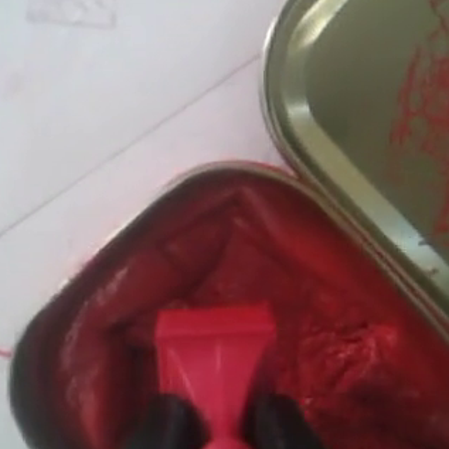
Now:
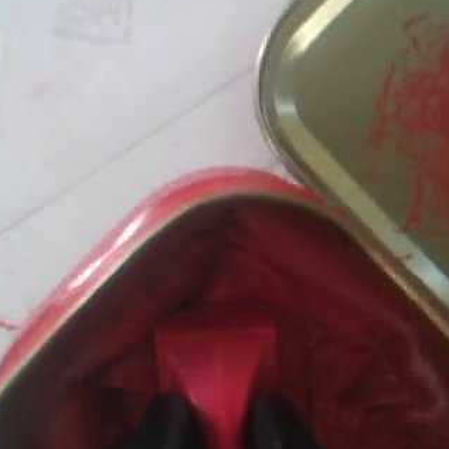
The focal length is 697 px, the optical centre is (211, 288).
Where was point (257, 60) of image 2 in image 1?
[263, 44]
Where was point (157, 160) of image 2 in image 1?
[151, 164]
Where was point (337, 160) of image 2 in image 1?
[355, 162]
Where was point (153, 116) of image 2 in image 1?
[145, 114]
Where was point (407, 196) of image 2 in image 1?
[434, 202]
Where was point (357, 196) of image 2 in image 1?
[377, 203]
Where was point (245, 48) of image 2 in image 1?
[249, 33]
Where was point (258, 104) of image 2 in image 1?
[264, 96]
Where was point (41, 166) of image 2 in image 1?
[21, 172]
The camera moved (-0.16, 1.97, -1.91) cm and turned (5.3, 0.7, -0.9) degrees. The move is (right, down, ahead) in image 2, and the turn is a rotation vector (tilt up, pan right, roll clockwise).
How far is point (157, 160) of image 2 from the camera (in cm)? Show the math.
In image 1: (151, 164)
Lens distortion: small
With the camera's turn undone = (151, 164) rotated by (-5.3, -0.7, 0.9) degrees = (145, 229)
Parallax in y = 229 - 160 = 69 px
Pixels from centre = 229 - 288 = -59 px
Depth = (focal length * move down - pixels from centre * move ahead) / parallax = (697 * 1.97 - (-59) * (-1.91)) / 69 = (1373.09 - 112.69) / 69 = 1260.4 / 69 = 18.3 cm
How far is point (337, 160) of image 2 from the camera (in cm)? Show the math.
In image 1: (355, 162)
Lens distortion: small
With the camera's turn undone = (355, 162) rotated by (-5.3, -0.7, 0.9) degrees = (346, 230)
Parallax in y = 230 - 160 = 70 px
Pixels from centre = 230 - 288 = -58 px
Depth = (focal length * move down - pixels from centre * move ahead) / parallax = (697 * 1.97 - (-58) * (-1.91)) / 70 = (1373.09 - 110.78) / 70 = 1262.31 / 70 = 18.0 cm
